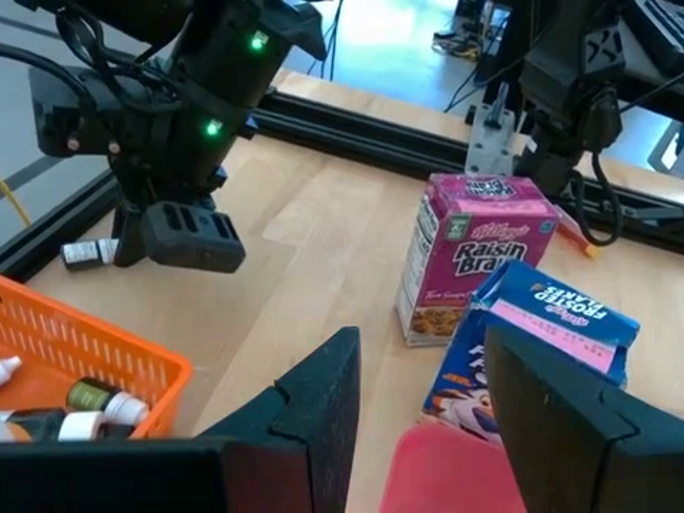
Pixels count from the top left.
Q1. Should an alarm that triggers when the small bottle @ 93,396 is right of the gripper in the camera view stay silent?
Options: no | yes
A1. yes

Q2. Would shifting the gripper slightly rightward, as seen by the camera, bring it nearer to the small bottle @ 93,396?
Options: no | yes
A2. no

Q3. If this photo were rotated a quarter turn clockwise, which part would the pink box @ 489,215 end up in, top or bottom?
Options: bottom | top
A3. bottom

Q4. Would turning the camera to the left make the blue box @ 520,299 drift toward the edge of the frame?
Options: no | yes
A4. yes

